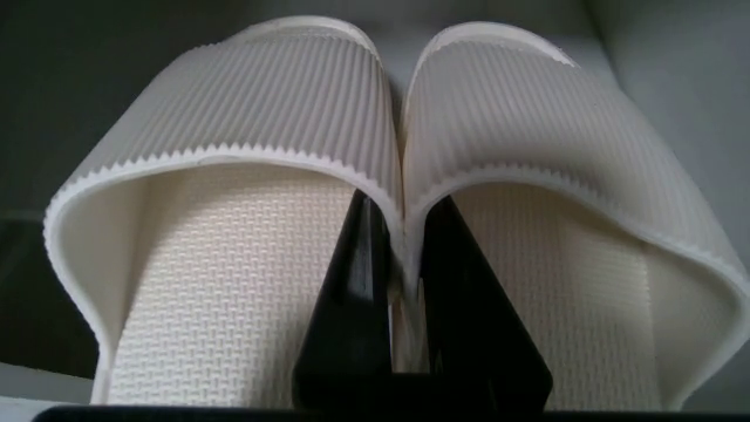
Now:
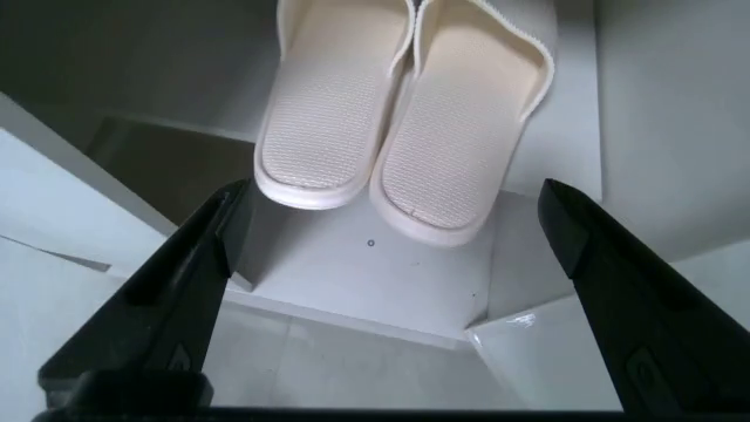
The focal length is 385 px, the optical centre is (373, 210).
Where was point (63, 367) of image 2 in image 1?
on the gripper
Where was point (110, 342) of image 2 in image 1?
on the gripper
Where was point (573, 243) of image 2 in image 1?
on the gripper
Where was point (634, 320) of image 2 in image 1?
on the gripper
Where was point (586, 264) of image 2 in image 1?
on the gripper
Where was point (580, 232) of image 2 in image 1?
on the gripper
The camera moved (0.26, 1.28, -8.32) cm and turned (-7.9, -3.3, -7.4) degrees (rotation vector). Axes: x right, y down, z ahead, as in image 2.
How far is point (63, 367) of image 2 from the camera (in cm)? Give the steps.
Match in image 1: it moves with the camera, so can't triangulate
Estimated depth ≈ 6.3 cm
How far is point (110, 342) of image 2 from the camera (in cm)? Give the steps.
Match in image 1: it moves with the camera, so can't triangulate
Estimated depth ≈ 6.8 cm
